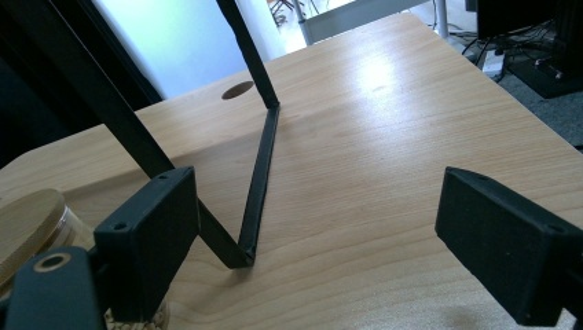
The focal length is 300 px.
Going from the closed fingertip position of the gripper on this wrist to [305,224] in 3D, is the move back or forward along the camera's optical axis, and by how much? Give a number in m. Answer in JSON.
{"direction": "forward", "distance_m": 0.065}

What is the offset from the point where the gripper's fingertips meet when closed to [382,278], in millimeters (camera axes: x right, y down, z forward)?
(33, 46, 24)

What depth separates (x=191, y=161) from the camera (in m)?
0.296

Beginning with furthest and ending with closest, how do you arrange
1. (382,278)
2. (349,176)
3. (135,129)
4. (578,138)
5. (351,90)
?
(578,138), (351,90), (349,176), (382,278), (135,129)

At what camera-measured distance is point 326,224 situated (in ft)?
0.564

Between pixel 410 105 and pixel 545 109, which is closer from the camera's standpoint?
pixel 410 105

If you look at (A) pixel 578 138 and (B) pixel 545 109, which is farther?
(B) pixel 545 109

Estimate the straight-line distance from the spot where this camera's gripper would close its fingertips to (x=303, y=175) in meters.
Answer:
0.102

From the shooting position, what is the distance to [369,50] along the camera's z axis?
0.350 meters

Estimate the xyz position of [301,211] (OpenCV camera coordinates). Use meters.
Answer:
(0.007, 0.029, 0.187)

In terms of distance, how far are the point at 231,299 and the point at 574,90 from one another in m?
1.546

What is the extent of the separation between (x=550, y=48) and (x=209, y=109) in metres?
1.630

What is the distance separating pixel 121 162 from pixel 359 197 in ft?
1.021

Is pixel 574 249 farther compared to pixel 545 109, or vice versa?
pixel 545 109

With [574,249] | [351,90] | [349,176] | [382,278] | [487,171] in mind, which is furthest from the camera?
[351,90]

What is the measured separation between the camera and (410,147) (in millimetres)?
196

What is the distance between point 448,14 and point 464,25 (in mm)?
211

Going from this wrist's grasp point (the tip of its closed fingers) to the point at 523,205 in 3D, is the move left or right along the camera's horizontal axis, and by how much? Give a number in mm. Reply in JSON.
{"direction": "right", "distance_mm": 44}

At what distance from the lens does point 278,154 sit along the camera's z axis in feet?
0.810

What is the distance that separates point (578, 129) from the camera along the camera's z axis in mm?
1025

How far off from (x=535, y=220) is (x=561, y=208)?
0.099 m

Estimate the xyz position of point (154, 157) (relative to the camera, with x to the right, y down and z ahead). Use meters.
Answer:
(-0.048, -0.002, 0.105)

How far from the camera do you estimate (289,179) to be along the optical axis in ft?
0.709

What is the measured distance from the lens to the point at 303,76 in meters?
0.364

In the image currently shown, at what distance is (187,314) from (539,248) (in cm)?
15.7

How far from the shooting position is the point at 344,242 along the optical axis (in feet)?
0.520

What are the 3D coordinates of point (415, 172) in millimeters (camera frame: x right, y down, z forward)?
(75, 5, 178)
